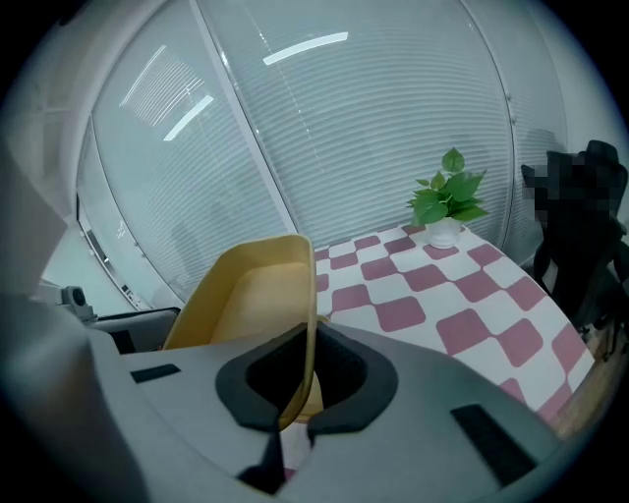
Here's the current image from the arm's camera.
The spot at column 341, row 285 and the spot at column 276, row 285 differ in depth, and the closer of them is the spot at column 276, row 285.
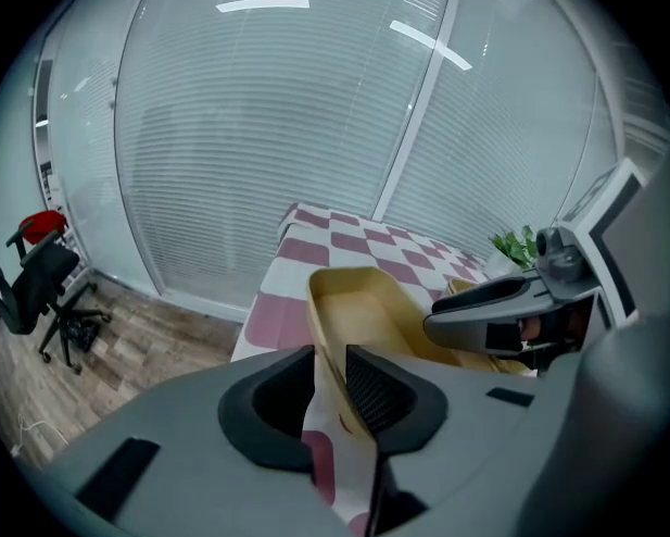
The spot at column 330, row 322 and the spot at column 307, row 117 differ in depth, and the closer of them is the spot at column 330, row 322.
